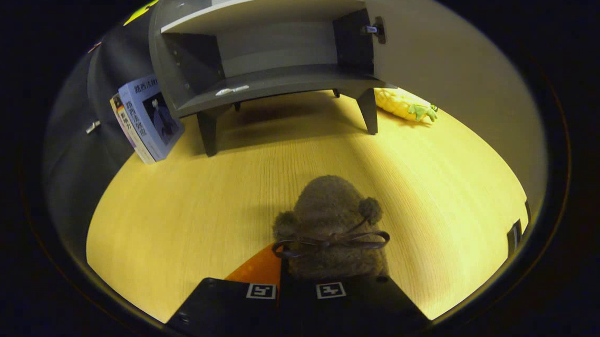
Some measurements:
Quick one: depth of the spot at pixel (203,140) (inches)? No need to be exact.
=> The spot at pixel (203,140) sits about 12 inches away.
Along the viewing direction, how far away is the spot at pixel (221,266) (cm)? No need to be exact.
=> Estimated at 15 centimeters.
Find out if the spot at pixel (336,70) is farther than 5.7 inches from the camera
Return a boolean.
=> true
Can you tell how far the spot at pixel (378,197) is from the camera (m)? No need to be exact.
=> Around 0.21 meters.
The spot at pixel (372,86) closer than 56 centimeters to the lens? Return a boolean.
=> true
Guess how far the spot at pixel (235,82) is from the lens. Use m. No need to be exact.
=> The depth is 0.34 meters.
